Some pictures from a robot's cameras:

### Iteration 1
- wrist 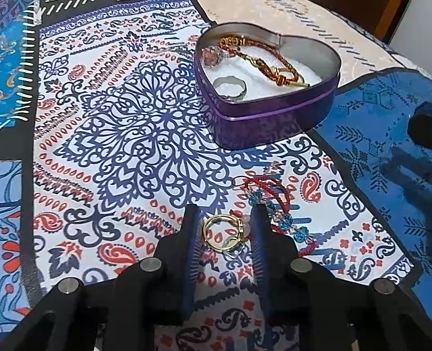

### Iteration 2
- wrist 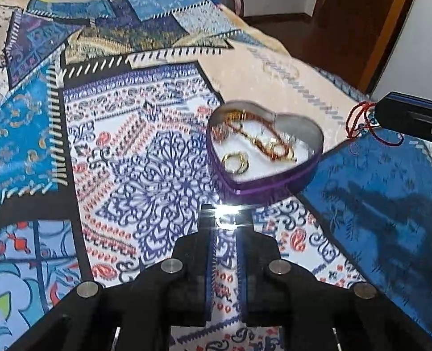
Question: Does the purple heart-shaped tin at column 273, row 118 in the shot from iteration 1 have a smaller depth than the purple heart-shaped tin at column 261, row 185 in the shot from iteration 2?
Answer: Yes

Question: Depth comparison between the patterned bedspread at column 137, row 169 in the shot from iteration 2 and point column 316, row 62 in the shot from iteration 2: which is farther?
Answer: point column 316, row 62 in the shot from iteration 2

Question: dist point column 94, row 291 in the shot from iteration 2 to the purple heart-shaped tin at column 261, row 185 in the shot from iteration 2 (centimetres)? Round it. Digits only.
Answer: 14

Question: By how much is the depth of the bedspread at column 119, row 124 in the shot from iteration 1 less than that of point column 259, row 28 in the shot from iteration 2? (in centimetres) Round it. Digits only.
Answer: 162

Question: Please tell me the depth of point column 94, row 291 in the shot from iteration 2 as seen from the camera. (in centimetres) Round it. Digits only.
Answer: 7

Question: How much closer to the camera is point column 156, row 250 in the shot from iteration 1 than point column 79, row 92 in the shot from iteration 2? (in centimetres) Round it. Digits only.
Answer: 17

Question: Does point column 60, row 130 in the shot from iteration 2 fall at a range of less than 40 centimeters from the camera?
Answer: Yes

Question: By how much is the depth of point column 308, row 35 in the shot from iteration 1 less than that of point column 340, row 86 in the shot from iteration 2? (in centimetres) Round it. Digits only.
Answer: 11

